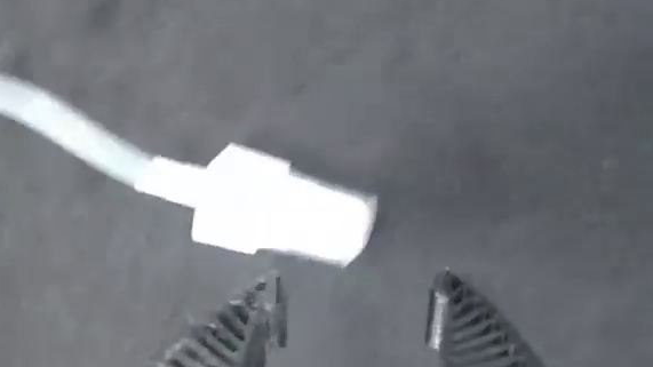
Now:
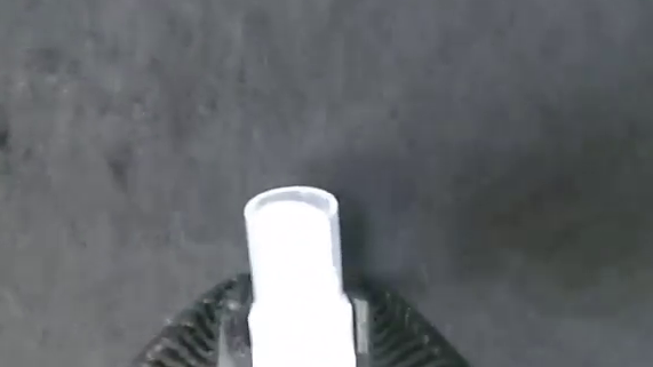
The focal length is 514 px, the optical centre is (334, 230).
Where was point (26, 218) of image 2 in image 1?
[114, 220]
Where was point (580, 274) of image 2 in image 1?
[585, 161]
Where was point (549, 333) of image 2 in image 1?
[578, 229]
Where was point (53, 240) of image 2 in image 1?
[136, 237]
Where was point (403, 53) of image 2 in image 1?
out of view
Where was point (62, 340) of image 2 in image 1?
[148, 345]
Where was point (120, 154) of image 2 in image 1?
[187, 140]
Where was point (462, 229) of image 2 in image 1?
[474, 140]
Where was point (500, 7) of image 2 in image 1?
out of view
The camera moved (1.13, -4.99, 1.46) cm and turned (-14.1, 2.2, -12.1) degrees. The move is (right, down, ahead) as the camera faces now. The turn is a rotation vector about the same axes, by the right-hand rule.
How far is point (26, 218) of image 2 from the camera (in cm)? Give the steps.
Match in image 1: (114, 220)
Lens distortion: small
Without the rotation = (114, 220) rotated by (14.1, -2.2, 12.1) degrees = (100, 38)
Shift in y = 38 - 218 = -180 px
Pixels from centre = 38 - 230 = -192 px
Depth = (focal length * move down - pixels from centre * move ahead) / shift = (514 * (-4.99) - (-192) * 1.46) / (-180) = (-2564.86 - (-280.32)) / (-180) = -2284.54 / (-180) = 12.7 cm
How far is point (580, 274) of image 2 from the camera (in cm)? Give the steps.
Match in image 1: (585, 161)
Lens distortion: small
Without the rotation = (585, 161) rotated by (14.1, -2.2, 12.1) degrees = (596, 85)
Shift in y = 85 - 274 = -189 px
Pixels from centre = 85 - 230 = -145 px
Depth = (focal length * move down - pixels from centre * move ahead) / shift = (514 * (-4.99) - (-145) * 1.46) / (-189) = (-2564.86 - (-211.7)) / (-189) = -2353.16 / (-189) = 12.5 cm
